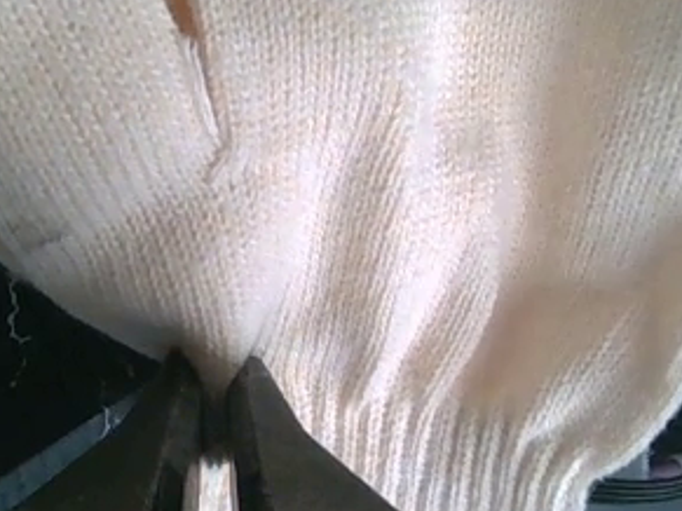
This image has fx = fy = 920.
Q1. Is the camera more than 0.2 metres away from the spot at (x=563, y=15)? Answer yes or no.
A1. No.

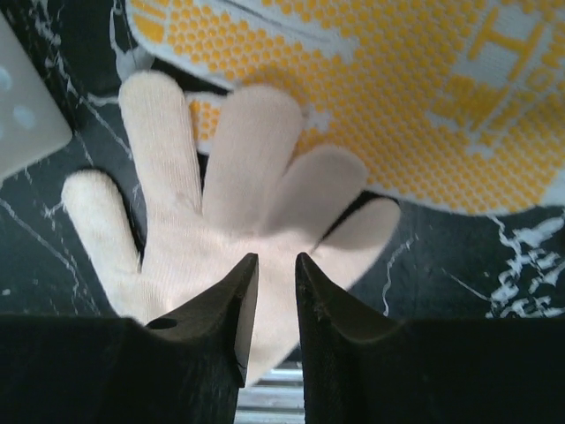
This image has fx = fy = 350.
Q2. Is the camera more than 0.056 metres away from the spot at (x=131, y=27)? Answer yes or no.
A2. Yes.

